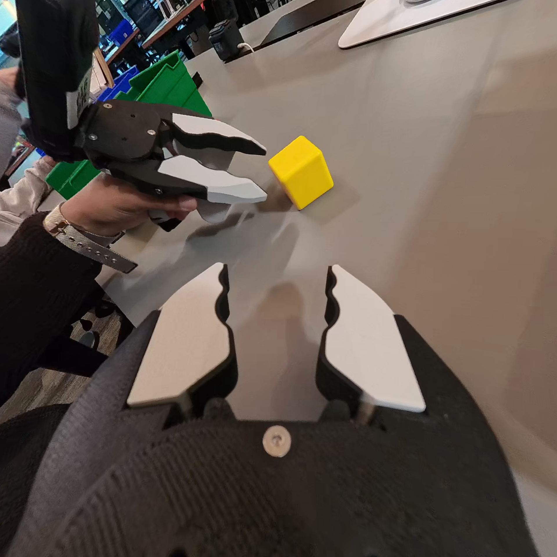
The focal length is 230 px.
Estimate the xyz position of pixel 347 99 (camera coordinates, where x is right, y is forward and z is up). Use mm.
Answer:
(83, 282, 214)

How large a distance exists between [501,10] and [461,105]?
12.8cm

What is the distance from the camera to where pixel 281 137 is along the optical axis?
31.5 centimetres

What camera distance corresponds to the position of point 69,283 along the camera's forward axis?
270 mm

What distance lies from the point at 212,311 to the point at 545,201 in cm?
20.1

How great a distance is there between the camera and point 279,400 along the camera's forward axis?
163mm

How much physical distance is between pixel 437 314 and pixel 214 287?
13.1cm

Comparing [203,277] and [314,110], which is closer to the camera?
[203,277]

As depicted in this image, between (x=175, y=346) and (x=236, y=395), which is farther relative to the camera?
(x=236, y=395)

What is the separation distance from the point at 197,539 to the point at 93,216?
0.27m

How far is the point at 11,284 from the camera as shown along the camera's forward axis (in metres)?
0.24

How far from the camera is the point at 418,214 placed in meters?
0.17

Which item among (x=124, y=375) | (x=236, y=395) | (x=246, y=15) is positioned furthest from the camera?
(x=246, y=15)

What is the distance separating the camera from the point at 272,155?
1.002ft

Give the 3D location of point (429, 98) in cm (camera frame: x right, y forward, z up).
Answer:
(14.2, 22.0, 16.8)

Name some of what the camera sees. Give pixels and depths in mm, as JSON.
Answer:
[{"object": "green bin", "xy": [162, 87], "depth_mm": 382}]

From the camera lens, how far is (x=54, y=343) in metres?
0.39

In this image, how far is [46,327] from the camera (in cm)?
26.2
